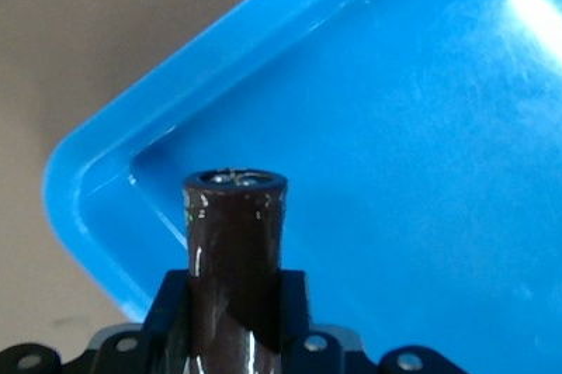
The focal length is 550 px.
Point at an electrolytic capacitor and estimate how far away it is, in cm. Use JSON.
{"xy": [232, 284], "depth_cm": 13.9}
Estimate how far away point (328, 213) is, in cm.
22.4
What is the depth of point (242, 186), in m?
0.140
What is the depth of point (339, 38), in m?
0.197
